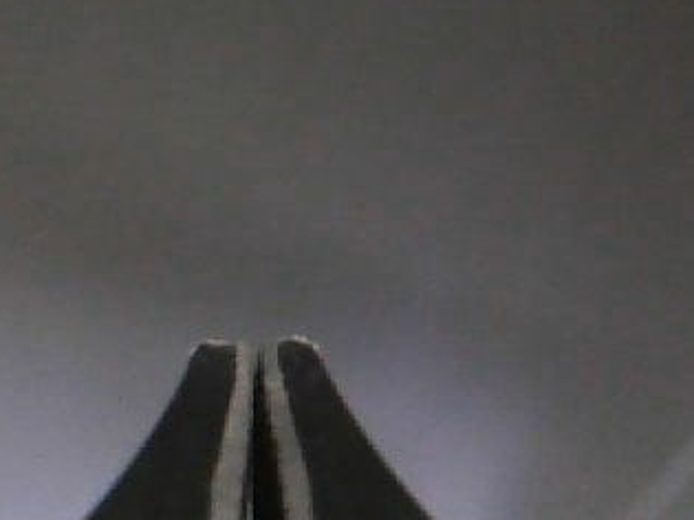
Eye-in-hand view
Query: In terms of distance to the camera, which is greater: the point at (x=69, y=23) or the point at (x=117, y=214)?
A. the point at (x=69, y=23)
B. the point at (x=117, y=214)
Result: B. the point at (x=117, y=214)
Query: In terms of distance to the camera, which is greater: the point at (x=239, y=391) or the point at (x=360, y=12)?
A. the point at (x=239, y=391)
B. the point at (x=360, y=12)
Result: B. the point at (x=360, y=12)
Query: In the actual world, the point at (x=360, y=12) is how far from the point at (x=239, y=391)?
A. 65 mm
B. 124 mm
C. 240 mm
D. 463 mm
Result: C. 240 mm
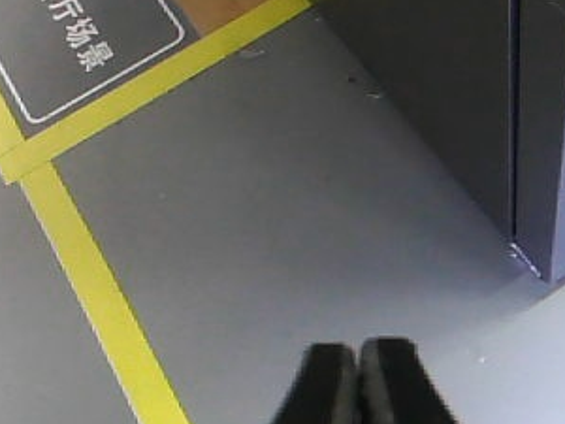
Query: In terms of distance to the camera, which is greater: the point at (x=21, y=270) or the point at (x=528, y=44)?
A. the point at (x=528, y=44)
B. the point at (x=21, y=270)
Result: B. the point at (x=21, y=270)
Query: In terms of distance to the camera, which is greater: the point at (x=2, y=0) or the point at (x=552, y=302)?
A. the point at (x=552, y=302)
B. the point at (x=2, y=0)
Result: B. the point at (x=2, y=0)
Query: In the actual world, the point at (x=168, y=249) is how far from the point at (x=251, y=166)?
A. 509 mm
B. 235 mm
C. 159 mm
D. 346 mm
Result: C. 159 mm
